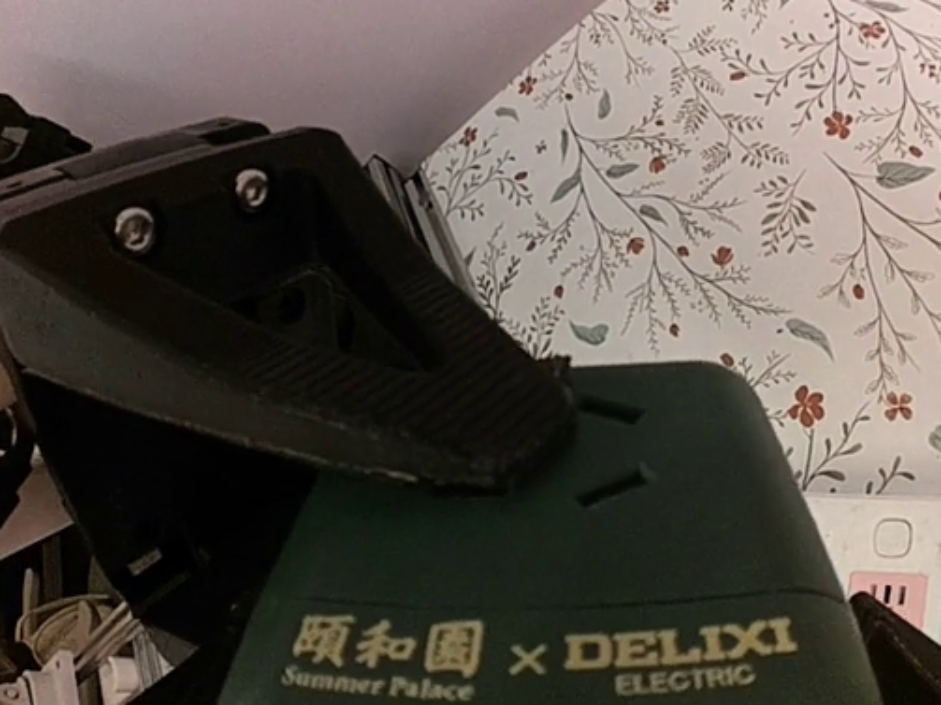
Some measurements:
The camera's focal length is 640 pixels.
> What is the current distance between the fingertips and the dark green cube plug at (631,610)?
I'd put it at 2.2 inches.
